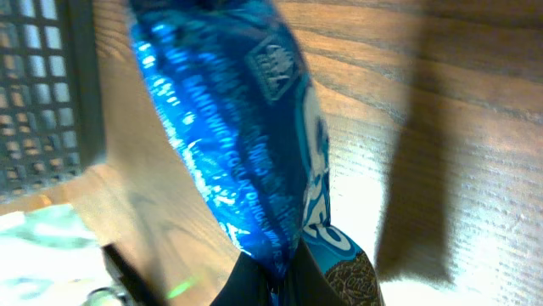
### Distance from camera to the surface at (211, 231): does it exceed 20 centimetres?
Yes.

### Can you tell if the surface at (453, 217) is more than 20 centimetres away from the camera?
No.

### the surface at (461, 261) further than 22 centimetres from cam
No.

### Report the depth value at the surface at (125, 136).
39.6 centimetres.

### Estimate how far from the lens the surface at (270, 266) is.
6.6 centimetres.

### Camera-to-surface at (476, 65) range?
11.9 centimetres.

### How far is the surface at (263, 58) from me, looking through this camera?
6.3 centimetres.

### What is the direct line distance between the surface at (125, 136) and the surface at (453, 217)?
39.9 centimetres.

